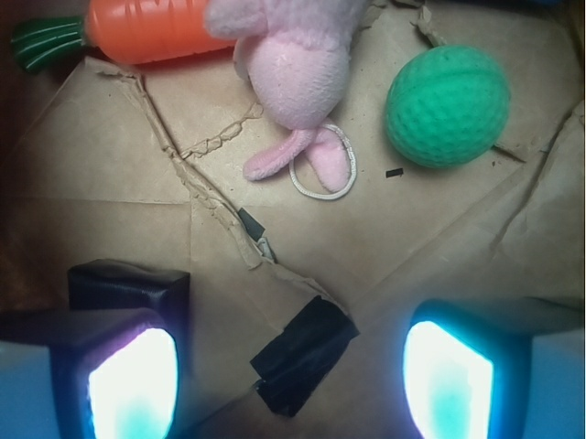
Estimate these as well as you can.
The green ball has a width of 38 millimeters.
